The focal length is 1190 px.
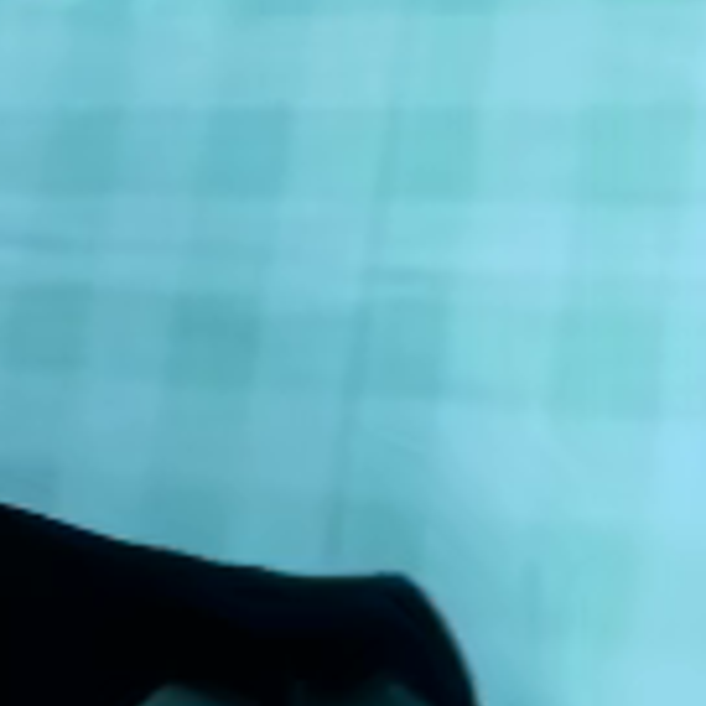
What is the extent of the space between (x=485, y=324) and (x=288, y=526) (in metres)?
0.110

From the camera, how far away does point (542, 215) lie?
46.3cm

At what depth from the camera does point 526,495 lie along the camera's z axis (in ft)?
1.456

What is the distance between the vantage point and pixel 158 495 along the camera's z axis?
48.2 cm

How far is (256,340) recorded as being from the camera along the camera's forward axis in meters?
0.483

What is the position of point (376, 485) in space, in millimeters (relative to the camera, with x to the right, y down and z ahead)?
(9, 51, 459)

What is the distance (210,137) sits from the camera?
508mm

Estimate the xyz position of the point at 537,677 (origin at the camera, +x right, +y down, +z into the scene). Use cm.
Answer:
(6.6, 11.7, 42.9)

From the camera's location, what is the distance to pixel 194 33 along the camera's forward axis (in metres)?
0.522

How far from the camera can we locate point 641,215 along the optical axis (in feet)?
1.488

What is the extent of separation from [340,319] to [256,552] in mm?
99

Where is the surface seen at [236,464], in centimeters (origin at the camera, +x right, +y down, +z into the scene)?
(-4.7, 4.5, 47.6)

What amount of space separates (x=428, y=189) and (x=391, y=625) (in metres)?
0.171

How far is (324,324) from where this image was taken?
1.565 feet

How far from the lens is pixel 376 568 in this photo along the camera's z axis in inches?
17.83

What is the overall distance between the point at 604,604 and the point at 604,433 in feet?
0.203

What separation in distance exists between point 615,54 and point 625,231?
2.80 inches
